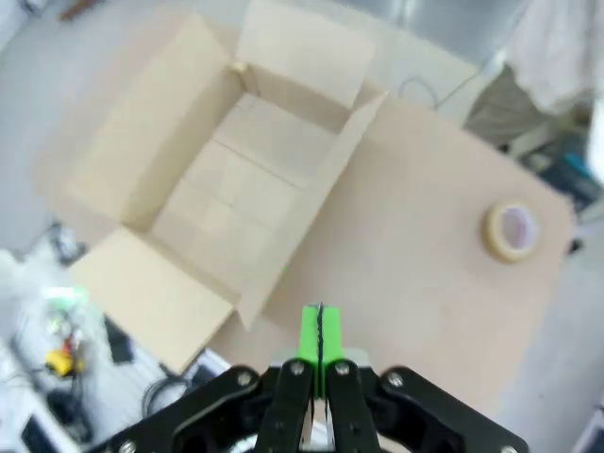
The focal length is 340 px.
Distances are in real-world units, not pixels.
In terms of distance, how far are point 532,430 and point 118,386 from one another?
1798 millimetres

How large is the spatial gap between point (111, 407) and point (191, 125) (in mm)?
713

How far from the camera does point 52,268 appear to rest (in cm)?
70.5

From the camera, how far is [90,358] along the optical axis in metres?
0.730

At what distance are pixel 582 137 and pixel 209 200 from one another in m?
1.490

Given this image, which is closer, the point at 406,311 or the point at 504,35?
the point at 406,311

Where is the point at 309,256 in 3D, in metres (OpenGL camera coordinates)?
(0.011, -0.038, -0.581)

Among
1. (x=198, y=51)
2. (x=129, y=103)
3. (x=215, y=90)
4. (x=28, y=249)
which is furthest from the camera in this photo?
(x=28, y=249)

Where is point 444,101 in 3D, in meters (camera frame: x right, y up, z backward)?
(0.732, 0.679, -1.563)

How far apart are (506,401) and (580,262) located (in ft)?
2.671

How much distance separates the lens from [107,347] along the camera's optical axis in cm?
73.1

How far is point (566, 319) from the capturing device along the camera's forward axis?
4.318ft

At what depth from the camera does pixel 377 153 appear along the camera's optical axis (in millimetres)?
604

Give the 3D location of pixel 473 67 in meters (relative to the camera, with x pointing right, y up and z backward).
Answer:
(0.960, 0.934, -1.595)

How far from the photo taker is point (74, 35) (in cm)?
195.1

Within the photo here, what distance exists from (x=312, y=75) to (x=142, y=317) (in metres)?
0.447

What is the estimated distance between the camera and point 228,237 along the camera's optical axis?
0.599 metres

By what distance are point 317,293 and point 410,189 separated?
0.245 meters

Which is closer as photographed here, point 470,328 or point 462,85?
point 470,328

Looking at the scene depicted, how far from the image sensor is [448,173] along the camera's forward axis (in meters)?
0.584

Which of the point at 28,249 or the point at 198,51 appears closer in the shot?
the point at 198,51

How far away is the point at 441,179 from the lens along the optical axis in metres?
0.583

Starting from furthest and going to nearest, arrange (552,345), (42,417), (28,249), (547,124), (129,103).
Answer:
1. (547,124)
2. (552,345)
3. (28,249)
4. (42,417)
5. (129,103)
